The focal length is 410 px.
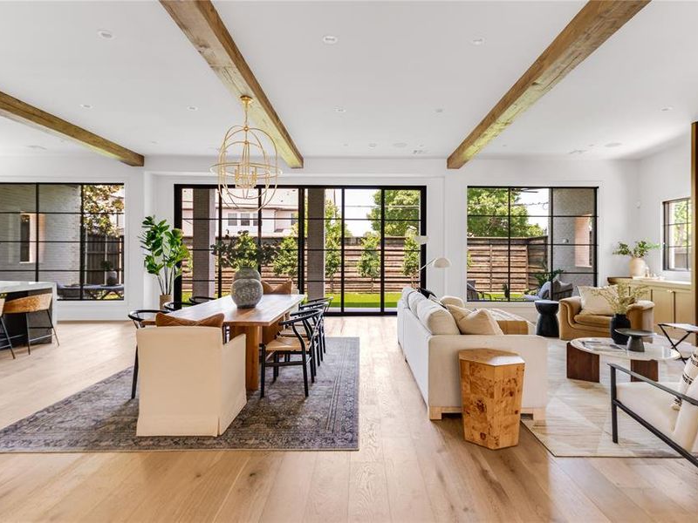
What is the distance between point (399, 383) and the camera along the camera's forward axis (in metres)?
3.84

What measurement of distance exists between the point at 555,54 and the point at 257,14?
89.7 inches

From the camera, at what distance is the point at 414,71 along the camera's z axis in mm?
3829

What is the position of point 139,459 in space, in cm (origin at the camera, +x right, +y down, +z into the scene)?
(-123, 117, 246)

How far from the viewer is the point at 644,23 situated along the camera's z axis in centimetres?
296

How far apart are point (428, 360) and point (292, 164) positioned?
4885 millimetres

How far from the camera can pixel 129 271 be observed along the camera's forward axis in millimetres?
7520

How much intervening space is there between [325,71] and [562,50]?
6.57 feet

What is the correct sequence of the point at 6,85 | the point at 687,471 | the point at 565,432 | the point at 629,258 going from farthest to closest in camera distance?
the point at 629,258 → the point at 6,85 → the point at 565,432 → the point at 687,471

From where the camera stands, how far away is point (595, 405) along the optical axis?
3.22 meters

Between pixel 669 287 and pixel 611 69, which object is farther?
pixel 669 287

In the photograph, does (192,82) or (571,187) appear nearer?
(192,82)

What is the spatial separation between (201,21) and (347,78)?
158 centimetres

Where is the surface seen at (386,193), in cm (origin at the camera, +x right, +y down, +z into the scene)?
(74, -131, 791)

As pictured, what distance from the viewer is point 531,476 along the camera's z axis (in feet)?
7.20

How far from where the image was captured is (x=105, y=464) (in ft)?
7.93

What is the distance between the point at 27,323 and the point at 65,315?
2402 mm

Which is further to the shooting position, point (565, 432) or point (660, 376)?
point (660, 376)

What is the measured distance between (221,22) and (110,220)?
5970 mm

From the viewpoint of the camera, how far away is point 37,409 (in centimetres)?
329

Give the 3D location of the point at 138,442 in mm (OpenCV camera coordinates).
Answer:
(-1347, 1160, 2685)

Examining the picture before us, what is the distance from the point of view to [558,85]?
13.5ft

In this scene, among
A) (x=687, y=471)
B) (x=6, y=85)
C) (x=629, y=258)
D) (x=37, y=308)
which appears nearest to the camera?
(x=687, y=471)
